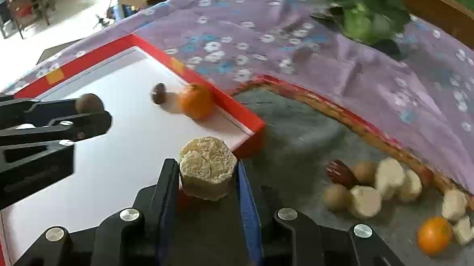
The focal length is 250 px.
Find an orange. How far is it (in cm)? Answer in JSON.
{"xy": [195, 100], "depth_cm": 23.3}
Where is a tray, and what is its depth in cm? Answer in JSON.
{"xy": [120, 162], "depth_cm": 21.5}
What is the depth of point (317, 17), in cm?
38.0
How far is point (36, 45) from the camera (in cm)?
214.9
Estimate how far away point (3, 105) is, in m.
0.135
